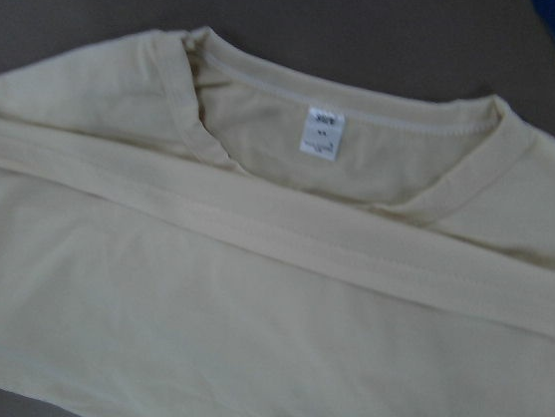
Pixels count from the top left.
The additional distance from the camera to pixel [292, 388], beyond pixel [163, 9], is 2.4 in.
The camera's distance to pixel [167, 71] comes out to 10.3 in.
Of pixel [101, 197] and pixel [340, 150], the one in front from the camera's view is pixel [340, 150].
Pixel [239, 62] and pixel [45, 152] are 5.3 in apart.
